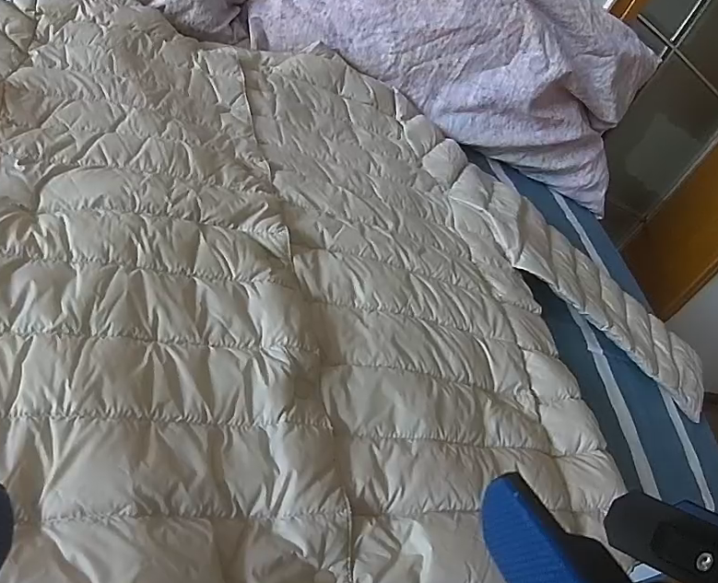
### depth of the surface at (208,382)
~270 mm.

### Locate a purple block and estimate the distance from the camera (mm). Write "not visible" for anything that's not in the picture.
not visible

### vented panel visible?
No.

